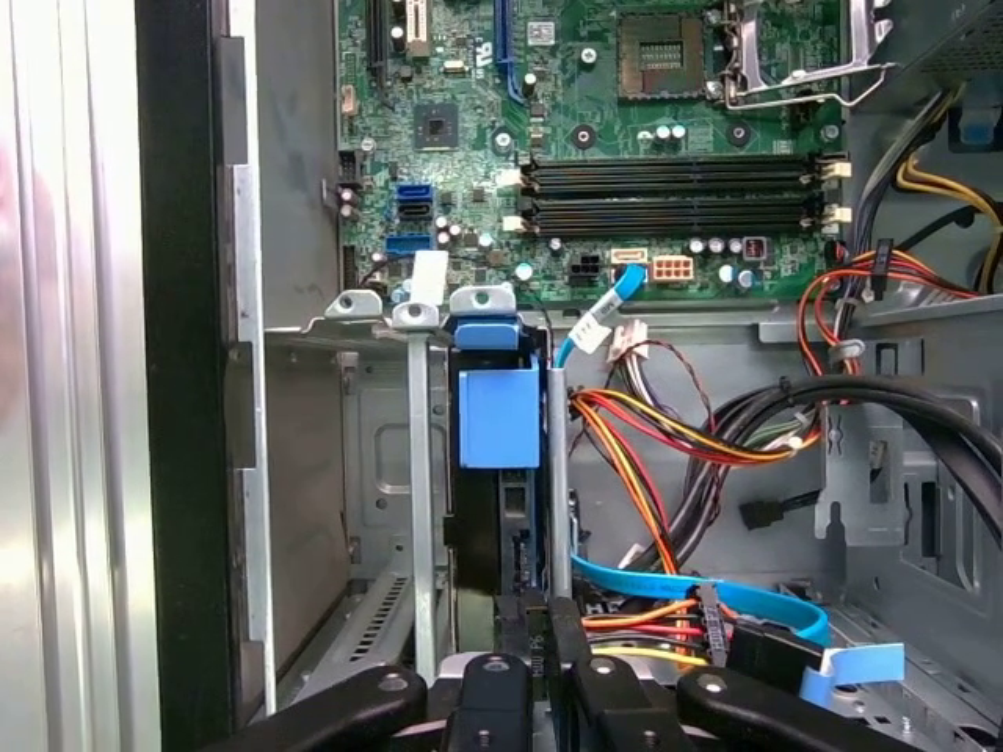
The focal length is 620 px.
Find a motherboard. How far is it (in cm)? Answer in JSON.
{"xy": [555, 141], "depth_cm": 30.4}
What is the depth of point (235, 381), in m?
0.156
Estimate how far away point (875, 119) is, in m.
0.309
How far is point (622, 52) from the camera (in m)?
0.301
